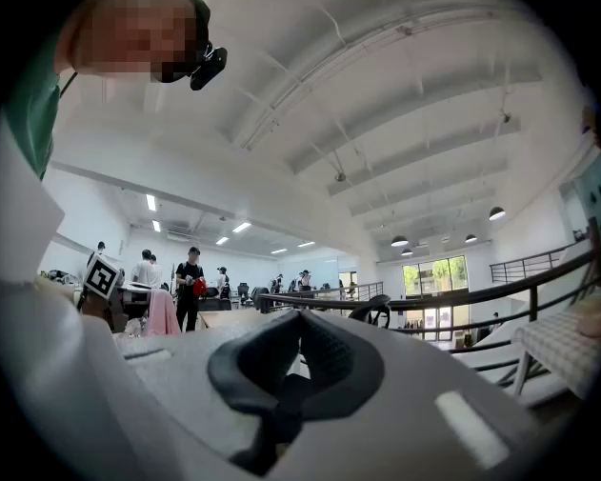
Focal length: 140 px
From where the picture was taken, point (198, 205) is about 1735 mm away.
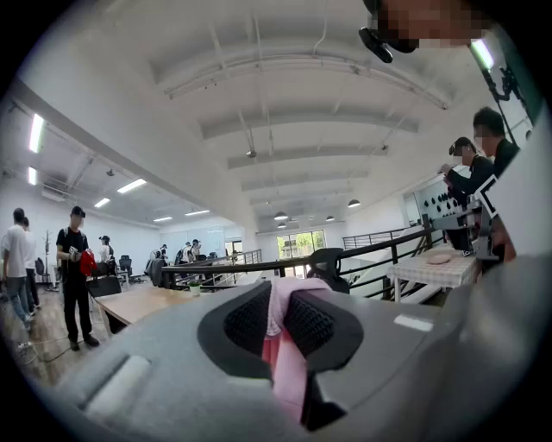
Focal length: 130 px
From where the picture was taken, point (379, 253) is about 5439 mm away.
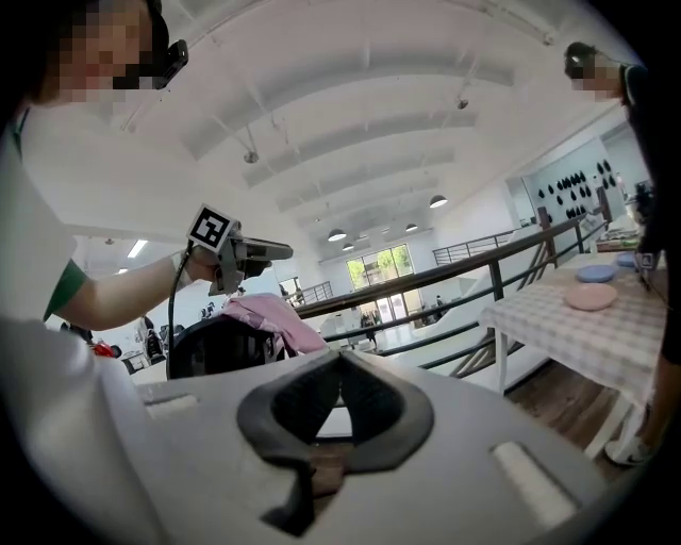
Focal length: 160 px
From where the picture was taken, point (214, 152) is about 1972 mm away.
